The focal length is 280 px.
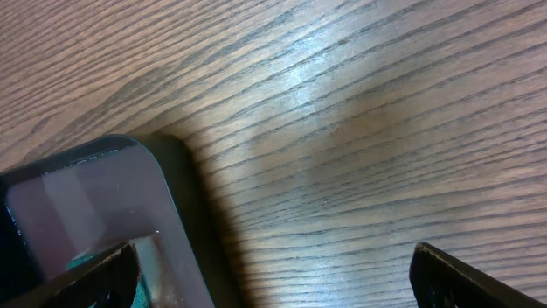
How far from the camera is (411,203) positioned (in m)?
0.167

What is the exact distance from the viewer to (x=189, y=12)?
6.57 inches

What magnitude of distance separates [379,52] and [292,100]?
0.176ft

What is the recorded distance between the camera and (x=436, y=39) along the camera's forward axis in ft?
0.474

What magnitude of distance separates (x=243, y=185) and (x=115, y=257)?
107 mm

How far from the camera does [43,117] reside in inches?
8.14

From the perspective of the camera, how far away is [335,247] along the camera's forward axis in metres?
0.183

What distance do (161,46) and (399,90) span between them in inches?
5.68

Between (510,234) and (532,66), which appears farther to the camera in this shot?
(510,234)

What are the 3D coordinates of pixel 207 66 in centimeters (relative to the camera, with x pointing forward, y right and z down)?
(17.3, -4.0, -5.3)

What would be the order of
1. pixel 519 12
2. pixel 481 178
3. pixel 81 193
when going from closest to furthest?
1. pixel 519 12
2. pixel 481 178
3. pixel 81 193

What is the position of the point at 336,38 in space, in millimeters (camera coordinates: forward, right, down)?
(154, 35, -63)

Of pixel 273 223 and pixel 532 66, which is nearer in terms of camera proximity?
pixel 532 66

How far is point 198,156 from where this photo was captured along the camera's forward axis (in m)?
0.188

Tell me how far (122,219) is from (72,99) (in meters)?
0.092

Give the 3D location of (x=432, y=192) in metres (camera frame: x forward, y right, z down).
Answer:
(0.163, 0.092, 0.022)

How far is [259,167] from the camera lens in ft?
0.594

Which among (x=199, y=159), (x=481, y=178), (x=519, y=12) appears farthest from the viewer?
(x=199, y=159)

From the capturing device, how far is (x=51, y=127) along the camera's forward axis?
0.207m

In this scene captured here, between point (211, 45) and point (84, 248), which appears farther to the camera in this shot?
point (84, 248)

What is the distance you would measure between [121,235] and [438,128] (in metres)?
0.226

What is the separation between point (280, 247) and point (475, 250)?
0.118 m

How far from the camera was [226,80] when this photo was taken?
0.565 ft
